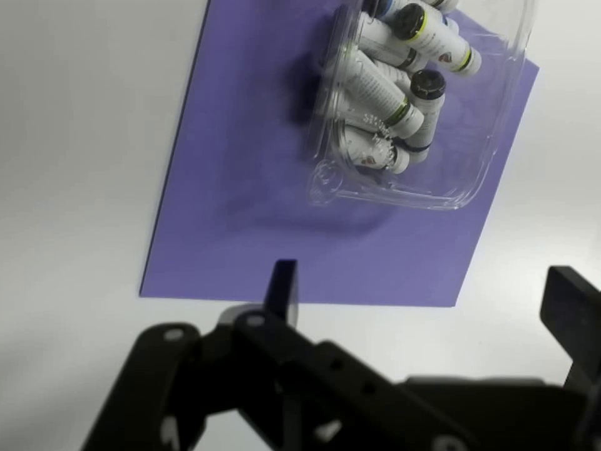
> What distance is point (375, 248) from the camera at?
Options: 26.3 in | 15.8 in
15.8 in
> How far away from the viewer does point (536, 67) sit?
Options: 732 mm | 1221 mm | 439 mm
439 mm
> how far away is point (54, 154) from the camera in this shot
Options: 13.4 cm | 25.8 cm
25.8 cm
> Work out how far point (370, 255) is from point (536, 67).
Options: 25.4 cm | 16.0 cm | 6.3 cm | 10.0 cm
25.4 cm
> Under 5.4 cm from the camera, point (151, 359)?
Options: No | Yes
No
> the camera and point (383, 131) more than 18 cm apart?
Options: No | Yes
Yes
